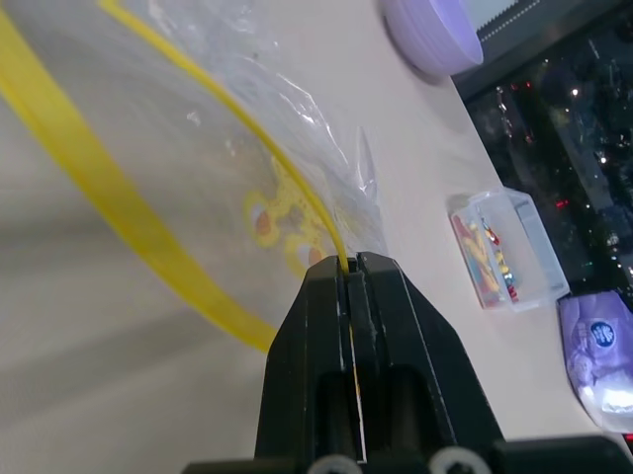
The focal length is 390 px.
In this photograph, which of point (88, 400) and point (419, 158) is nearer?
point (88, 400)

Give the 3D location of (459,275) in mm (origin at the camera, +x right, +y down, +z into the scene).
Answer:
(118, 32, 316)

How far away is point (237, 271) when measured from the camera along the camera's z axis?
145 millimetres

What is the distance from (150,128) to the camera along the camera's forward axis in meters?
0.142

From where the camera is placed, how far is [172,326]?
0.133 m

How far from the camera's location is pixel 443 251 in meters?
0.312

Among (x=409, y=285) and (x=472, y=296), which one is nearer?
(x=409, y=285)

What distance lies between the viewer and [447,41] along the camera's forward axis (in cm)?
35.7

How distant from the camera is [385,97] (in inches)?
13.16

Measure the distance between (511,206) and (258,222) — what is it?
1.044ft

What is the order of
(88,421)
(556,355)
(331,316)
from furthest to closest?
(556,355), (88,421), (331,316)

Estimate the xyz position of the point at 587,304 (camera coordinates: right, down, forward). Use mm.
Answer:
(312, 79, 440)

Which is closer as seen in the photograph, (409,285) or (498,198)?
(409,285)

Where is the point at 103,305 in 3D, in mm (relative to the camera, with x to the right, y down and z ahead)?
(-65, 22, 120)

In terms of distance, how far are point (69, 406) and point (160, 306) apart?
0.038m

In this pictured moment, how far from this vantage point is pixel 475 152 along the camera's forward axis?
0.466m

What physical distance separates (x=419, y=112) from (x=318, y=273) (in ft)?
1.109

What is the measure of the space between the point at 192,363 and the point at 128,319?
2.6 cm

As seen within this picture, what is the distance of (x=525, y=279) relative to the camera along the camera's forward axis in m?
0.392

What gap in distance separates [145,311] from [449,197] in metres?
0.300

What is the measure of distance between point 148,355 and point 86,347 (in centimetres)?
1.8

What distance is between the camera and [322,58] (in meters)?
0.279

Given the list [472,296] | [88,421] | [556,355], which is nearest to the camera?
[88,421]
